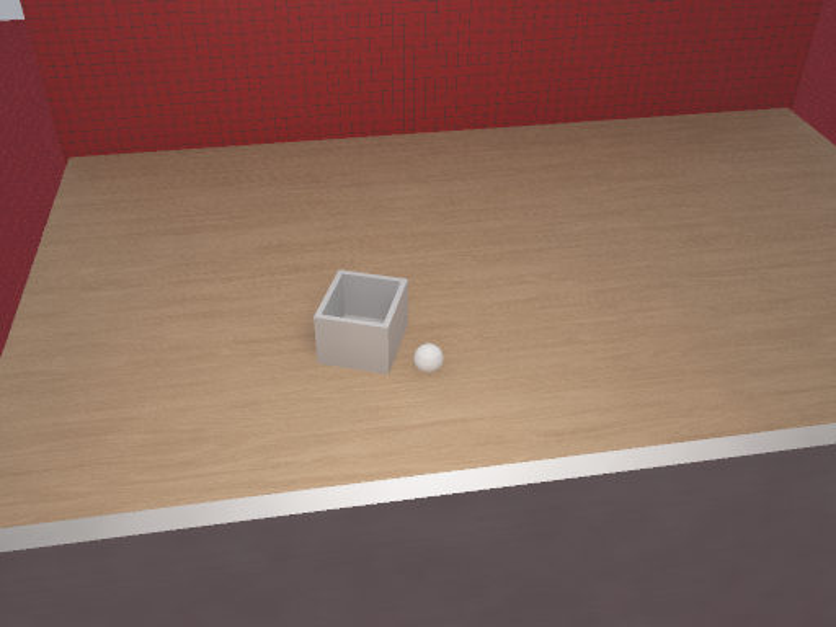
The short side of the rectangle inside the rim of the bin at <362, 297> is 84 mm.
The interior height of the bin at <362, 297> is 72 mm.
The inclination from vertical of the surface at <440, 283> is 90 deg.
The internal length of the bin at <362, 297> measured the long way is 96 mm.
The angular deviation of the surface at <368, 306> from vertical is 0 deg.
